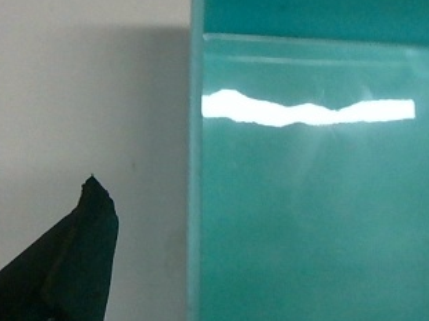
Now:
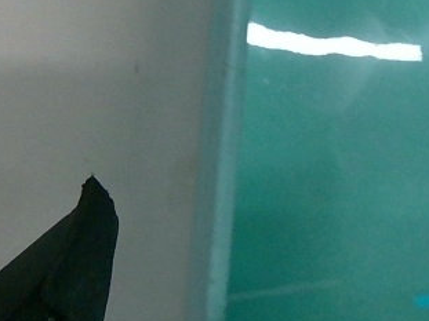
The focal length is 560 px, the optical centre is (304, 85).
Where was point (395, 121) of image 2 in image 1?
[341, 185]
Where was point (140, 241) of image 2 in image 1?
[144, 302]
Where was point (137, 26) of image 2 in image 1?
[130, 132]
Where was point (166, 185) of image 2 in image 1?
[162, 255]
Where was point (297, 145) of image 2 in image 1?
[263, 212]
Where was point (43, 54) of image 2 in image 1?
[60, 162]
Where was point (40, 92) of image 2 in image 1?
[59, 192]
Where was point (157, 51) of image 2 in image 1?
[147, 150]
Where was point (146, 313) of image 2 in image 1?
out of view
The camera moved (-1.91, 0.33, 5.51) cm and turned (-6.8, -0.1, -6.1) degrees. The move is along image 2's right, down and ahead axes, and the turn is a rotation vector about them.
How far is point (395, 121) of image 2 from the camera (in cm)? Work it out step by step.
In image 1: (341, 185)
Lens distortion: small
With the camera's turn undone = (341, 185) rotated by (6.8, 0.1, 6.1) degrees = (334, 121)
Shift in x = 334 - 395 = -61 px
Pixels from centre = 334 - 304 = 30 px
Depth = (focal length * move right - pixels from centre * move ahead) / shift = (560 * (-1.91) - 30 * 5.51) / (-61) = (-1069.6 - 165.3) / (-61) = -1234.9 / (-61) = 20.2 cm
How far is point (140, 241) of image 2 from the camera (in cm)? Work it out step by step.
In image 1: (144, 302)
Lens distortion: small
With the camera's turn undone = (144, 302) rotated by (6.8, 0.1, 6.1) degrees = (133, 211)
Shift in y = 211 - 241 = -30 px
Pixels from centre = 211 - 85 = 126 px
Depth = (focal length * move down - pixels from centre * move ahead) / shift = (560 * 0.33 - 126 * 5.51) / (-30) = (184.8 - 694.26) / (-30) = -509.46 / (-30) = 17.0 cm
